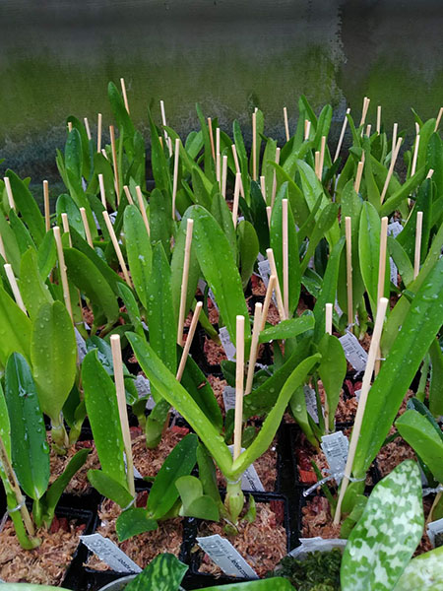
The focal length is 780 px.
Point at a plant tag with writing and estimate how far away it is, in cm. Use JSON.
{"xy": [226, 557], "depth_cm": 61.4}
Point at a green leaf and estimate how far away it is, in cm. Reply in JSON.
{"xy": [27, 428], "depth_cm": 64.0}
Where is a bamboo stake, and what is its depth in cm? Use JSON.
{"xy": [361, 402], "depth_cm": 58.2}
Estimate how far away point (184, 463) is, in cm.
63.8
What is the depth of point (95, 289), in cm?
79.9
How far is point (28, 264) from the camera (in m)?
0.694
